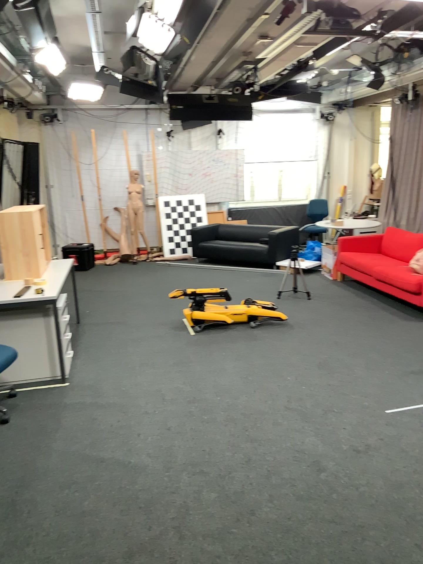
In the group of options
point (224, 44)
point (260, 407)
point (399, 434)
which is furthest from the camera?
point (224, 44)

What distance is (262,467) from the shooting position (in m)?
2.60

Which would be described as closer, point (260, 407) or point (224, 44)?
point (260, 407)

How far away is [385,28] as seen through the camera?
144 inches

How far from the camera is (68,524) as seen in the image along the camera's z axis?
2221 mm

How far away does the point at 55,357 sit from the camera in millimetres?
3750

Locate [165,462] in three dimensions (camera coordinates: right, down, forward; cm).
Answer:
(-26, 106, 266)

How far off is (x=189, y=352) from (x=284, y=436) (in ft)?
5.12

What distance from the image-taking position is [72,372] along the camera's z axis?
3928 mm

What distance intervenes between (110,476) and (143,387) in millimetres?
1069

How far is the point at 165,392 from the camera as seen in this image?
3.52 meters

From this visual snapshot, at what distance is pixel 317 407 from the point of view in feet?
10.6

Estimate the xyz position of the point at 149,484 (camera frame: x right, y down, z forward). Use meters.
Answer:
(-0.32, 1.10, 2.48)

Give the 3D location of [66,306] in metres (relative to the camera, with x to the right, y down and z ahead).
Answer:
(-1.44, 0.30, 4.69)

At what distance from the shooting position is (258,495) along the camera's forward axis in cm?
237

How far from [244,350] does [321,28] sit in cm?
286

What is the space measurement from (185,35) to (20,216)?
214 centimetres

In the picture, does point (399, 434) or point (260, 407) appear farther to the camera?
point (260, 407)

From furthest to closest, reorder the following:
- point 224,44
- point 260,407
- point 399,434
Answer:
point 224,44 → point 260,407 → point 399,434

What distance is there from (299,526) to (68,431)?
158 cm

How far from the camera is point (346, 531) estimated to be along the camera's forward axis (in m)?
2.12

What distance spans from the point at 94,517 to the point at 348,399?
6.22 ft
